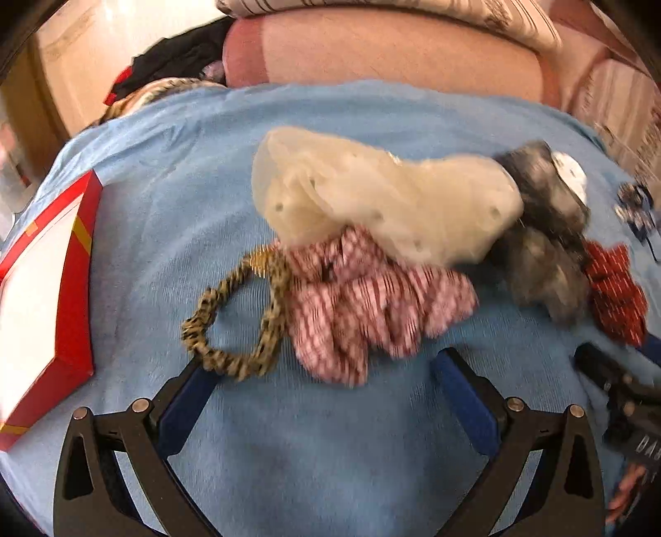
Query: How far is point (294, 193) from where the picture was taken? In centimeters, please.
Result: It's about 8.8 centimeters away.
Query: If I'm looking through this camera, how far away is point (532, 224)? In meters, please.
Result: Approximately 0.088 meters.
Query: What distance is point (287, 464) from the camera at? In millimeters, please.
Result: 75 millimeters or so.
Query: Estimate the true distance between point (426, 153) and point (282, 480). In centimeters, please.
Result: Looks like 22.4 centimeters.
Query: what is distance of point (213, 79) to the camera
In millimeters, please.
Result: Around 369 millimeters.
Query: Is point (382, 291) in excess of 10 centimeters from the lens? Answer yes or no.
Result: no
